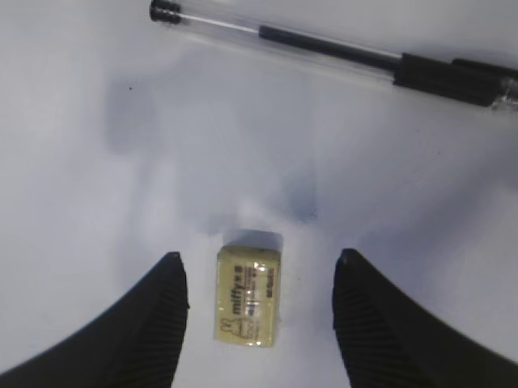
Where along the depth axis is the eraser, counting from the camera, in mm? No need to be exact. 137 millimetres
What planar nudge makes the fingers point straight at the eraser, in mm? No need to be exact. 3 millimetres left, then 20 millimetres down
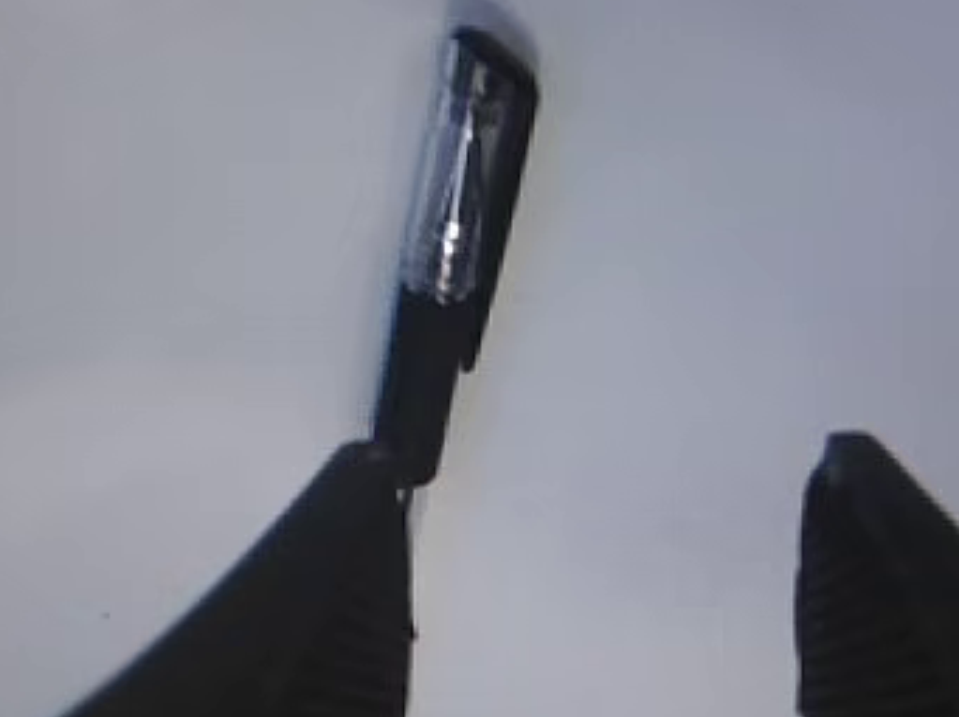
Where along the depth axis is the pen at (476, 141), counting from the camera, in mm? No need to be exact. 183 millimetres
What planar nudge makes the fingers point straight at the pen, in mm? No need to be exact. 15 millimetres left, then 3 millimetres up
